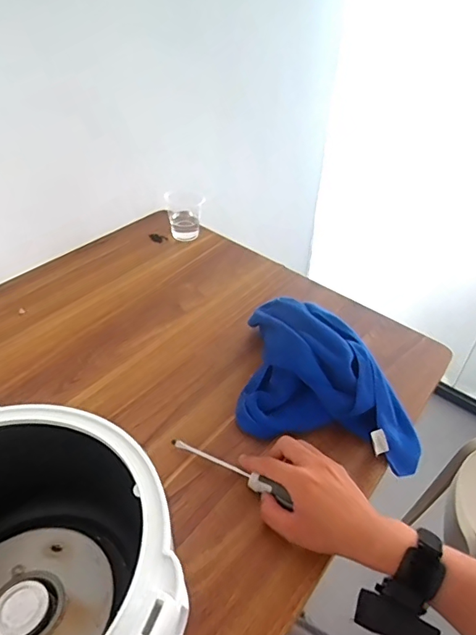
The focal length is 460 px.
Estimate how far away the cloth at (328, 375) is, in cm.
55.1
